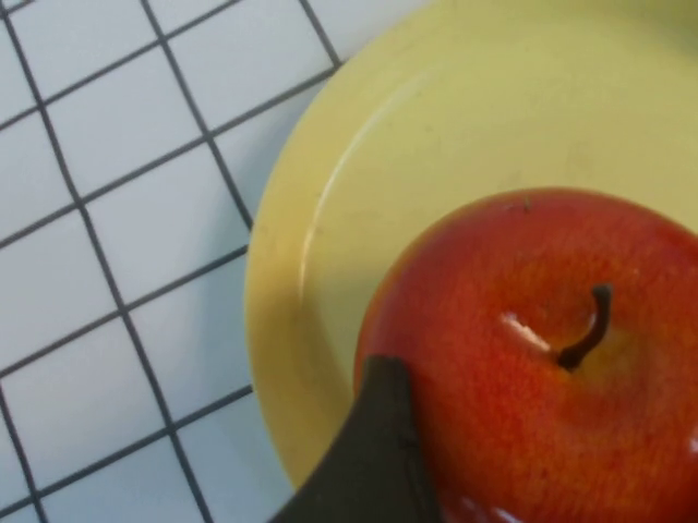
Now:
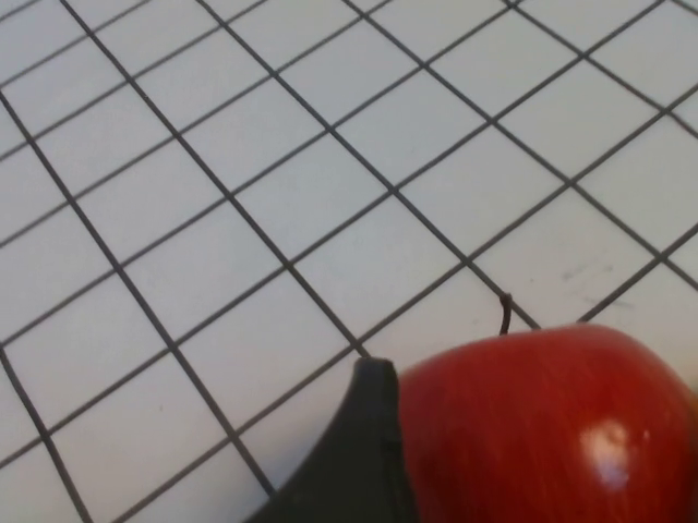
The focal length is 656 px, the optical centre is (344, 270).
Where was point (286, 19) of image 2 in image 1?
out of view
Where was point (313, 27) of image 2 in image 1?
out of view
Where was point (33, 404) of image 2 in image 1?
out of view
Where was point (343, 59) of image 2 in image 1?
out of view
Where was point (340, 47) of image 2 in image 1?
out of view
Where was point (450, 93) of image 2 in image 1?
out of view
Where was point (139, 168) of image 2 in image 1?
out of view
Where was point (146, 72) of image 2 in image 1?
out of view
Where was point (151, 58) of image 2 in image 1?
out of view
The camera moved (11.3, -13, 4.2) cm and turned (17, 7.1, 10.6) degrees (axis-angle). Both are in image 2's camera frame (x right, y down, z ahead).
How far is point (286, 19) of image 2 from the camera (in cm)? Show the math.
In image 1: out of view, so can't triangulate
Depth ≈ 28.8 cm
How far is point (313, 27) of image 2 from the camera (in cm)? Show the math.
In image 1: out of view, so can't triangulate
Depth ≈ 28.4 cm
